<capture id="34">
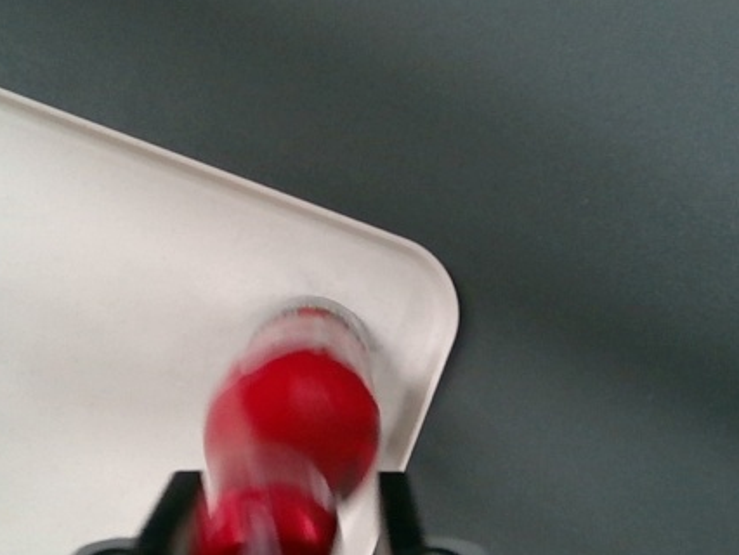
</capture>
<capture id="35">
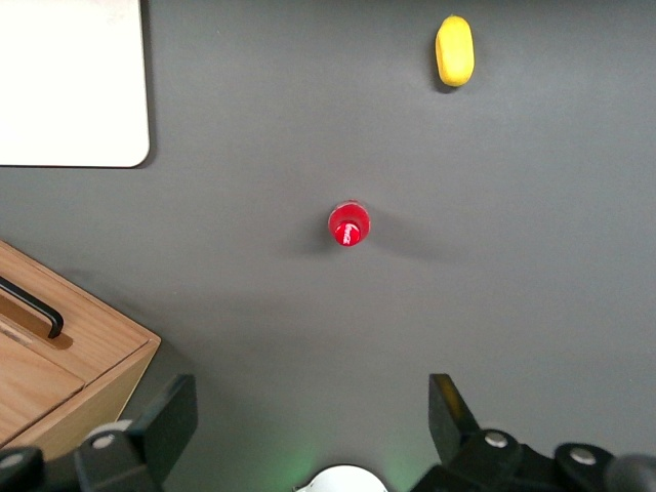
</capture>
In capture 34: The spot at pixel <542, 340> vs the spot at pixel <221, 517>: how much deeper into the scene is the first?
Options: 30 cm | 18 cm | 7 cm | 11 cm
18 cm
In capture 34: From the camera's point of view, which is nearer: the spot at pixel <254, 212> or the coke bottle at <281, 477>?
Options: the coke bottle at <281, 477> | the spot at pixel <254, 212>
the coke bottle at <281, 477>
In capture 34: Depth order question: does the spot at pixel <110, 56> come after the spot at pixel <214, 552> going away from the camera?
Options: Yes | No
Yes
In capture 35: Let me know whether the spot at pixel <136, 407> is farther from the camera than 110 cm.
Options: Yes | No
No
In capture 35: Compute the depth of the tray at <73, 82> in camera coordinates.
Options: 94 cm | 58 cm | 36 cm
58 cm
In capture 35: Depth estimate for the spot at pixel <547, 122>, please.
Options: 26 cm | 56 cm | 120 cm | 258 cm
56 cm
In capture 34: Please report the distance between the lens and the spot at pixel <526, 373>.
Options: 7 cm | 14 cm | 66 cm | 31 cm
31 cm
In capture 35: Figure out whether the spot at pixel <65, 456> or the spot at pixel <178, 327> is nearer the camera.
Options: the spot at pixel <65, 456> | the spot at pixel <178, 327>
the spot at pixel <65, 456>
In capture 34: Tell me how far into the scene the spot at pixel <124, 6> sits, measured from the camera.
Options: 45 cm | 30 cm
30 cm
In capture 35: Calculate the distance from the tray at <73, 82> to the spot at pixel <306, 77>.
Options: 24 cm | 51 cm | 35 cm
35 cm
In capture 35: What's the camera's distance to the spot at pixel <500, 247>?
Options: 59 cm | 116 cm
59 cm
